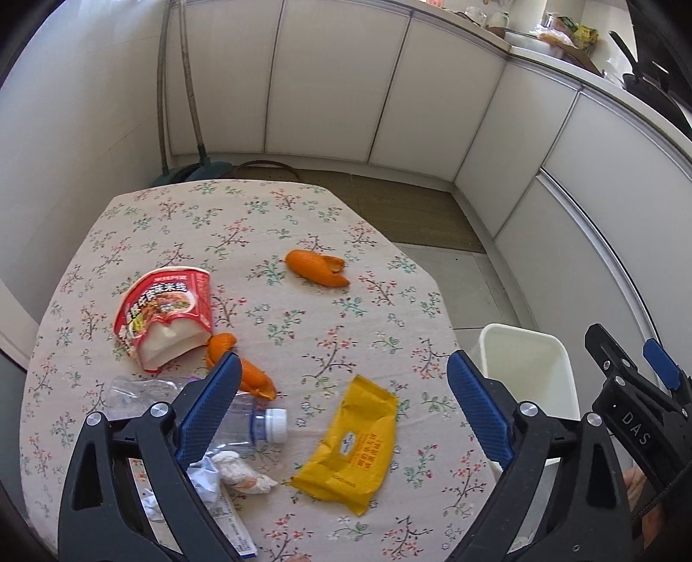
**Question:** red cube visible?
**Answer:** No

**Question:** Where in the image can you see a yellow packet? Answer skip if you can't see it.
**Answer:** (350,441)

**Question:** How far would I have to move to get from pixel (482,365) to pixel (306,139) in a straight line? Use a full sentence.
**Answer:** Going straight from pixel (482,365) to pixel (306,139) covers 35.8 inches.

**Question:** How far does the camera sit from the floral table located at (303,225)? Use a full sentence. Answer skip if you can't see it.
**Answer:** In camera coordinates, the floral table located at (303,225) has a depth of 15.8 inches.

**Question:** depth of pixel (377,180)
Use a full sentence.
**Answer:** Pixel (377,180) sits 42.0 inches from the camera.

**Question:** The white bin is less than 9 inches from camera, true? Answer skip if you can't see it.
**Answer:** No

